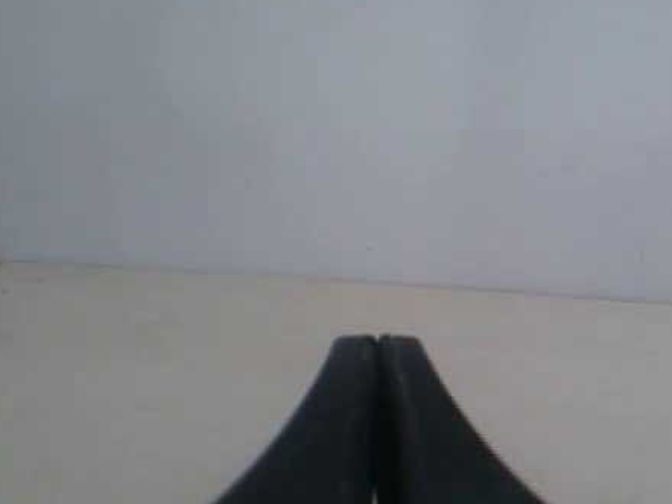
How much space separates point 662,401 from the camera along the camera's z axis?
0.560 metres

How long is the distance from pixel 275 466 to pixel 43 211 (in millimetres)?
699

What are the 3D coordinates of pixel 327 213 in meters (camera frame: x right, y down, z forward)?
(-0.008, -0.036, 0.694)

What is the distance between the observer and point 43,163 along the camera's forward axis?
2.286 ft

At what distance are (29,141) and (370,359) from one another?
2.143 feet

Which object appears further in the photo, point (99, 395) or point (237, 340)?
point (237, 340)

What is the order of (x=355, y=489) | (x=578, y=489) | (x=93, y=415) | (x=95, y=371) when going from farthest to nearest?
(x=95, y=371), (x=93, y=415), (x=578, y=489), (x=355, y=489)

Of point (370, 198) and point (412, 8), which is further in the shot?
point (370, 198)

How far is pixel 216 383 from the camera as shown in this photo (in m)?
0.566

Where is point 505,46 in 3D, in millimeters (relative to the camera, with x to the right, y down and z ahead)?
(139, -169, 597)

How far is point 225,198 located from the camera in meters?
0.697

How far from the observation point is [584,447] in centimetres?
50.7

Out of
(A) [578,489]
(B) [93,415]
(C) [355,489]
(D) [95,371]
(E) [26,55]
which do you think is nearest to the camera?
(C) [355,489]

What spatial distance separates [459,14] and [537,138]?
0.428 feet

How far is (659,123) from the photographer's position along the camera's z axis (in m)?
0.622

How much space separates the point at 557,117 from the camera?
626 mm

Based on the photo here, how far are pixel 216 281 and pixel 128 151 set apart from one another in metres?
0.148

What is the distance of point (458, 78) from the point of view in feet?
2.020

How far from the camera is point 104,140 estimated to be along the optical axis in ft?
2.225

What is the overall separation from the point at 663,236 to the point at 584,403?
0.216 metres

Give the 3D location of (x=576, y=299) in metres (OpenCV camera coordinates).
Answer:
(0.233, 0.046, 0.719)

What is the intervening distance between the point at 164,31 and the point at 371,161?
8.15 inches

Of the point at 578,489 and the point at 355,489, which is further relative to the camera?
the point at 578,489
